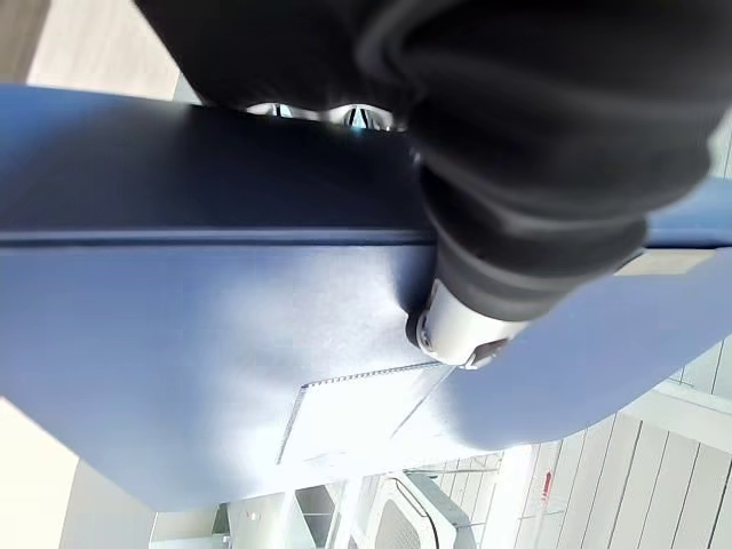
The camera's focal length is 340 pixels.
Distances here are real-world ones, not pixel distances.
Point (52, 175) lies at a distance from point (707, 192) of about 18 centimetres.
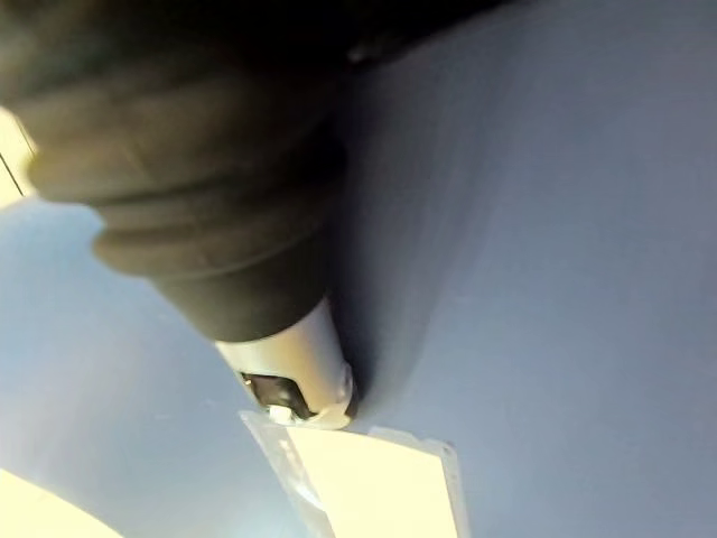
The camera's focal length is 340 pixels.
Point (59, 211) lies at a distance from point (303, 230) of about 10 centimetres.
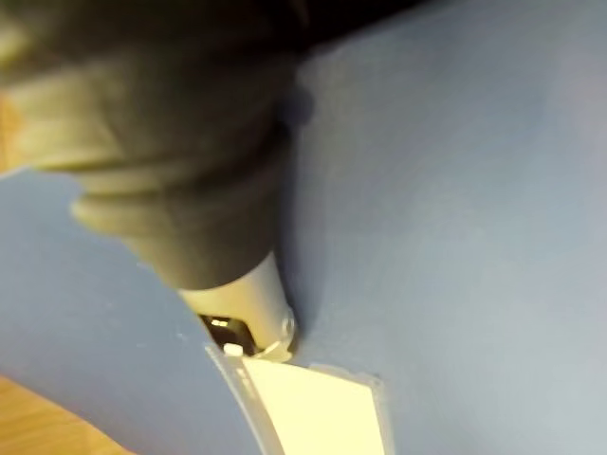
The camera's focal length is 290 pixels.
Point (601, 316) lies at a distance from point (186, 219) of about 18 centimetres.
